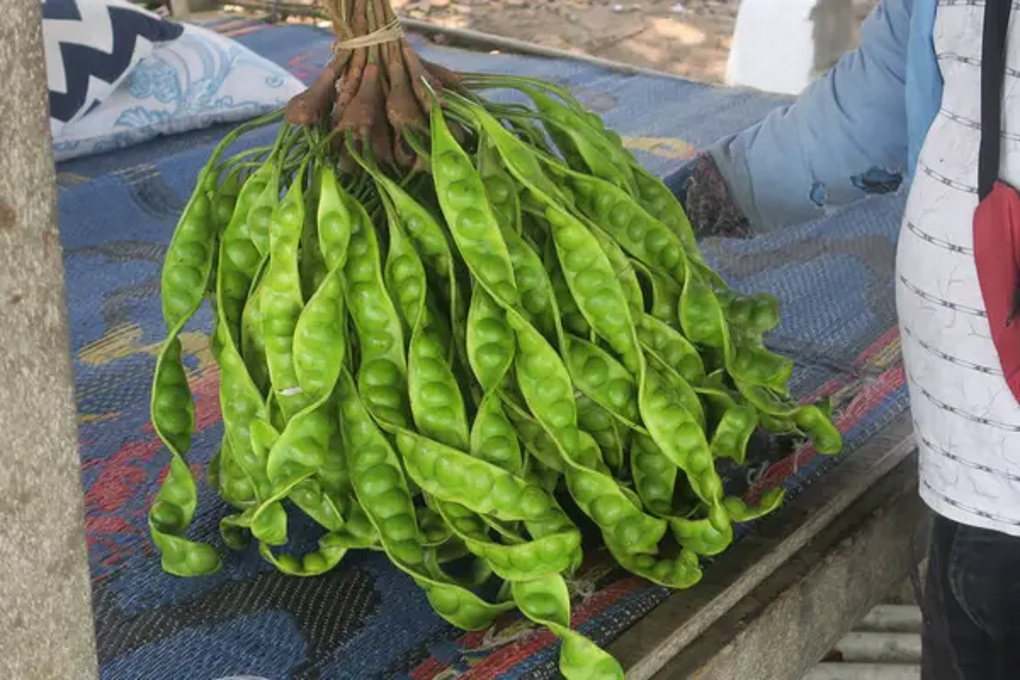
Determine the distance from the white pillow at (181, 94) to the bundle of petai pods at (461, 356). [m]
1.409 m.
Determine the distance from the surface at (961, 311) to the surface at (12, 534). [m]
0.713 m.
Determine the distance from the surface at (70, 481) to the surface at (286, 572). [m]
0.357 m.
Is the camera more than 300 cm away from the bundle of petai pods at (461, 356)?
No.
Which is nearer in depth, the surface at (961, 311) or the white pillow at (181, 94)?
The surface at (961, 311).
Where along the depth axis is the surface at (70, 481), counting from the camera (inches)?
43.5 in.
